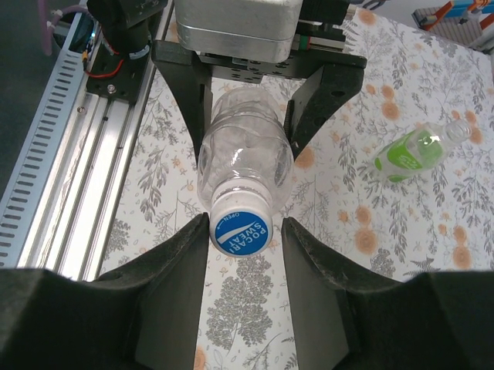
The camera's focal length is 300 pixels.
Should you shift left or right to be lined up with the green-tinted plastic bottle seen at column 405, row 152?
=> Right!
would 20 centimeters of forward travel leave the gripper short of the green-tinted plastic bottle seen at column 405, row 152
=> yep
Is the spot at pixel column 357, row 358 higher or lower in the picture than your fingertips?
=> Lower.
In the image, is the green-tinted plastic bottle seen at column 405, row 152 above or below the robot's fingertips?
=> Above.
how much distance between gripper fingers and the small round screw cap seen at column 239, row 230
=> About 0.5 inches.
